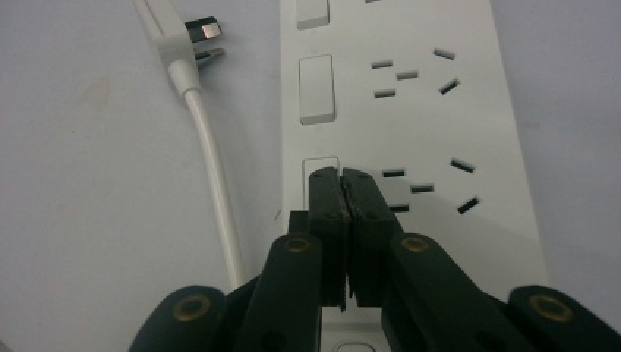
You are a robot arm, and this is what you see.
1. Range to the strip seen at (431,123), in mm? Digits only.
116
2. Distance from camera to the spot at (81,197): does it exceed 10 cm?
Yes
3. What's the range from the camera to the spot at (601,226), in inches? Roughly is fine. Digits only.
5
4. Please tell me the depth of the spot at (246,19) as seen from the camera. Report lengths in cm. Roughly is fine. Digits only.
18
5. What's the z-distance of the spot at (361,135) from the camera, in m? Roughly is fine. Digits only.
0.12
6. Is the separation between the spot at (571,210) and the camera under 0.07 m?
No
